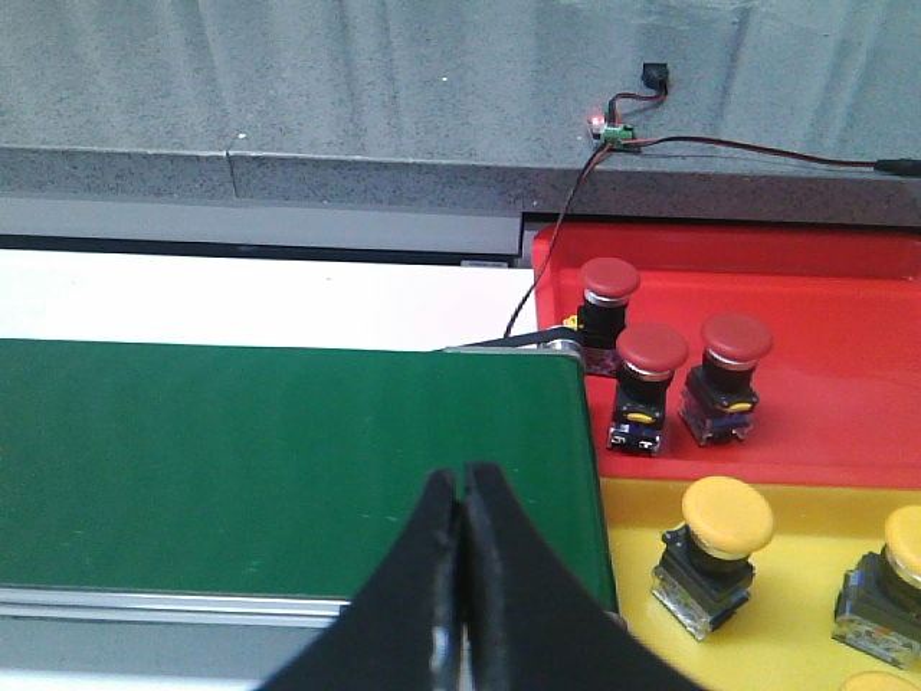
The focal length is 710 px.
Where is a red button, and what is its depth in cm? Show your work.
Pixel: (651, 346)
Edge pixels: (618, 348), (687, 348)
Span in the image = 687 - 618 = 69 px
True span ≈ 3.7 cm
Depth = focal length · true span / span in the image = 710 · 3.7 / 69 = 38.1 cm
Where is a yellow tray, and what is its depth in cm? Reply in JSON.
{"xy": [774, 644], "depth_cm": 33.9}
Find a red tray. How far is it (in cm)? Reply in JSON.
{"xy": [836, 294], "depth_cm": 54.8}
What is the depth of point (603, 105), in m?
0.598
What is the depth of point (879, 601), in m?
0.317
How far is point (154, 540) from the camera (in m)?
0.301
